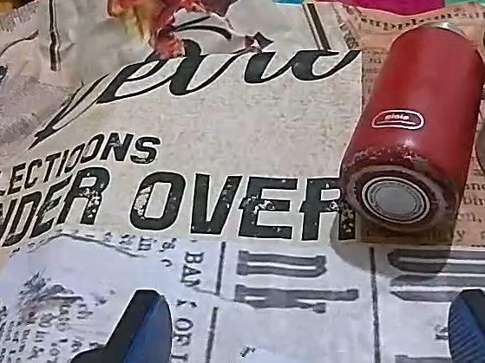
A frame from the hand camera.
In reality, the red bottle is fifty-five millimetres wide.
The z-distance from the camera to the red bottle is two hundred thirty-one millimetres.
